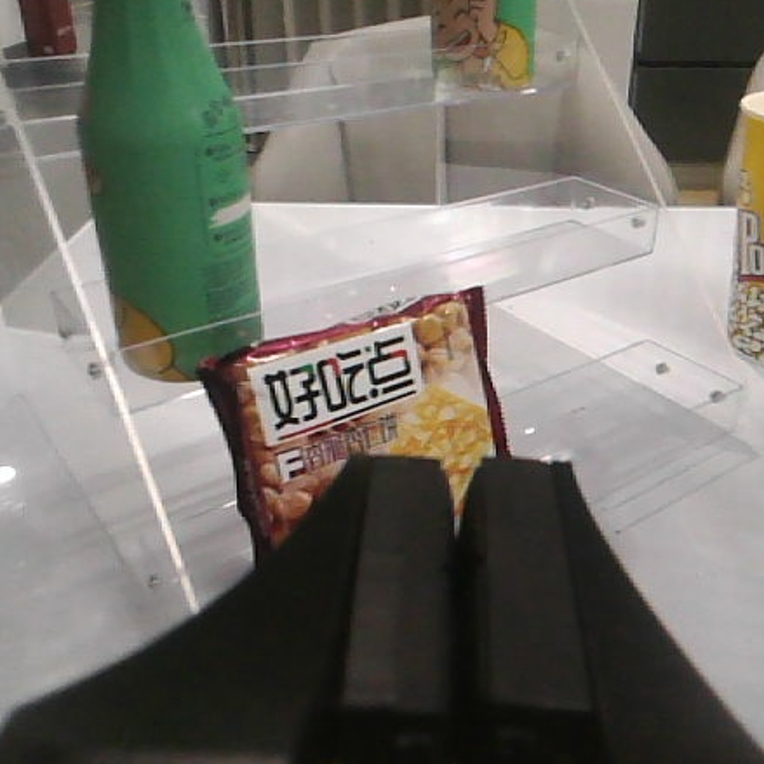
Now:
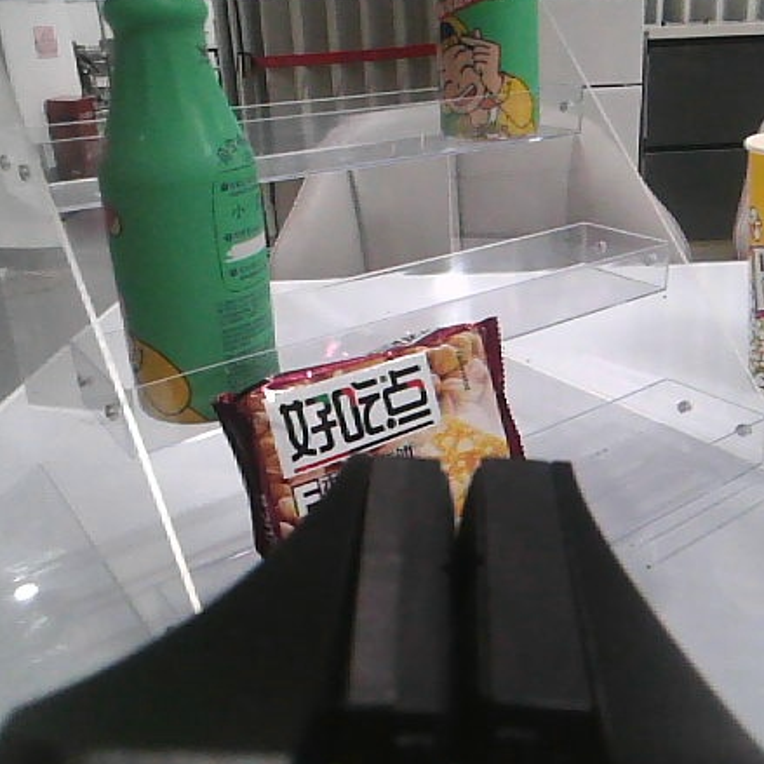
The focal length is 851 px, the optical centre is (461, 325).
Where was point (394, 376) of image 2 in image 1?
[378, 347]
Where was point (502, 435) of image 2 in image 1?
[483, 404]
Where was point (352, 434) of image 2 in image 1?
[335, 403]
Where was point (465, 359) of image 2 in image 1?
[450, 329]
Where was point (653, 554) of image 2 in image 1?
[624, 518]
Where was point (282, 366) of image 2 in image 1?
[267, 331]
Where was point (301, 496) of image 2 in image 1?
[284, 463]
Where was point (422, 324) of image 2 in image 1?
[407, 284]
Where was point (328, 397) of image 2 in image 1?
[312, 368]
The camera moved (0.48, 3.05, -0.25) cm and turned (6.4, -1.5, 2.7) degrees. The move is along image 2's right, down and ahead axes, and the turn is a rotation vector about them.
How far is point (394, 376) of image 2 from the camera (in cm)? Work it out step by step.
Same point in image 1: (378, 347)
Lens distortion: small
Without the rotation = (378, 347) rotated by (-6.4, 1.5, -2.7) degrees = (403, 446)
Parallax in y = 446 - 376 = 70 px
Pixels from centre = 446 - 325 = 121 px
Depth = (focal length * move down - pixels from centre * move ahead) / parallax = (851 * 3.05 - 121 * (-0.25)) / 70 = (2595.55 - (-30.25)) / 70 = 2625.8 / 70 = 37.5 cm
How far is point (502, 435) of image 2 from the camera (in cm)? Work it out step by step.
Same point in image 1: (483, 404)
Lens distortion: small
Without the rotation = (483, 404) rotated by (-6.4, 1.5, -2.7) degrees = (512, 500)
Parallax in y = 500 - 435 = 65 px
Pixels from centre = 500 - 325 = 175 px
Depth = (focal length * move down - pixels from centre * move ahead) / parallax = (851 * 3.05 - 175 * (-0.25)) / 65 = (2595.55 - (-43.75)) / 65 = 2639.3 / 65 = 40.6 cm
